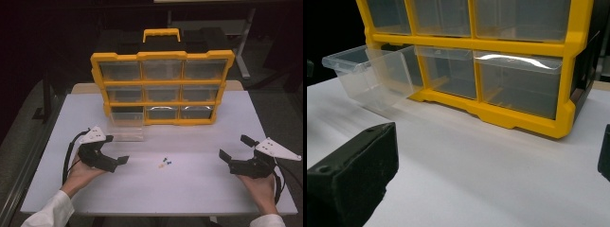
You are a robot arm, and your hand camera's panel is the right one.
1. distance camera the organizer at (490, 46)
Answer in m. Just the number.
0.255
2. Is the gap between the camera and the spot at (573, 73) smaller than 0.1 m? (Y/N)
N
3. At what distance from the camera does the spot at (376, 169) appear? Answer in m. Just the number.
0.078
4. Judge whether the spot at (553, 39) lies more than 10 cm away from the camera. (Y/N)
Y
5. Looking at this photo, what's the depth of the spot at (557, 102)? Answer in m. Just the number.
0.238
